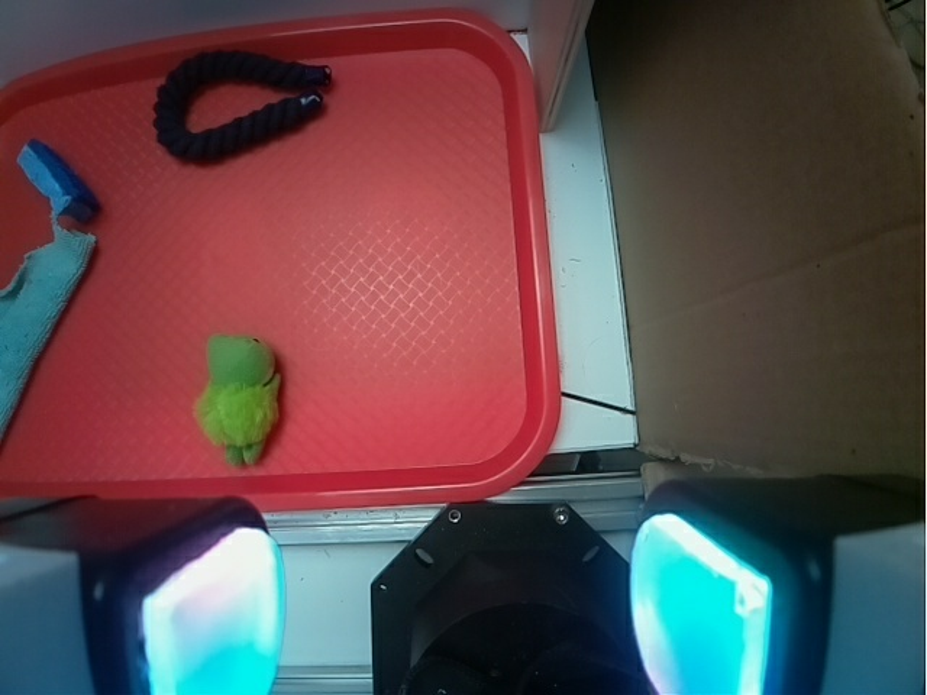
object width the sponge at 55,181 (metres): 0.02
